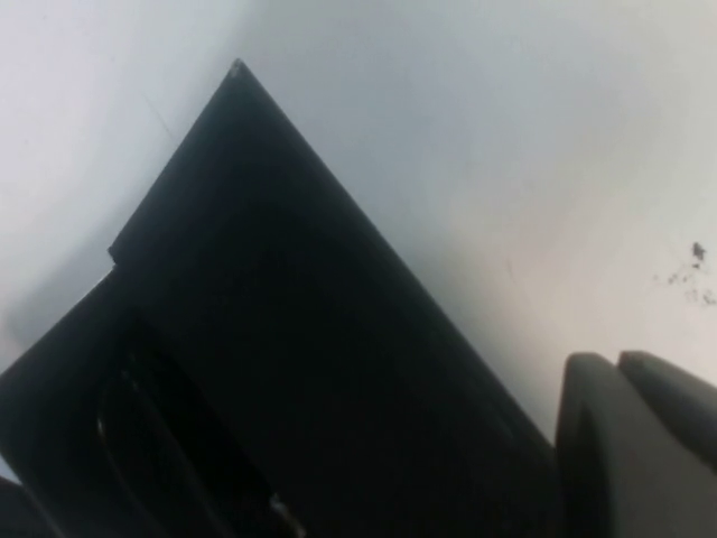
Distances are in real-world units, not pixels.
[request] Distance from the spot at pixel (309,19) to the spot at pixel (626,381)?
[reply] Approx. 153 millimeters.
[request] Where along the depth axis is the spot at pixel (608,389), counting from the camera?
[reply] Approx. 91 millimeters.
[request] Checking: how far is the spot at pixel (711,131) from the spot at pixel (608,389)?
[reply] Approx. 117 millimeters.
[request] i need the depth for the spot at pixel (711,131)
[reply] Approx. 177 millimeters.
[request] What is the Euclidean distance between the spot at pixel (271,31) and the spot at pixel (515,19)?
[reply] Approx. 73 millimeters.
